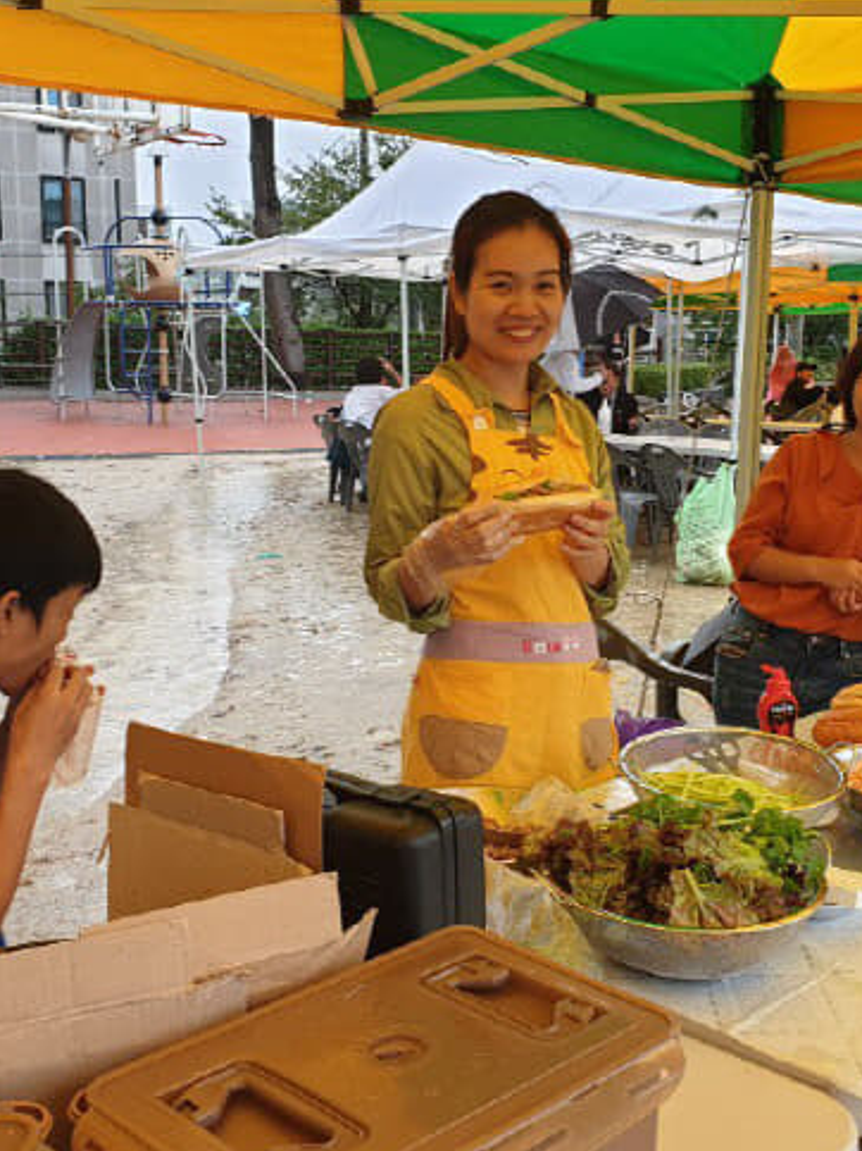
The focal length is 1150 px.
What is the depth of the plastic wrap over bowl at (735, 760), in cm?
203.5
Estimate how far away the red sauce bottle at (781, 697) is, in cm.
237.3
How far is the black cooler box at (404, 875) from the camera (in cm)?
119.5
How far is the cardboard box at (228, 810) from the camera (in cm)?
124.7
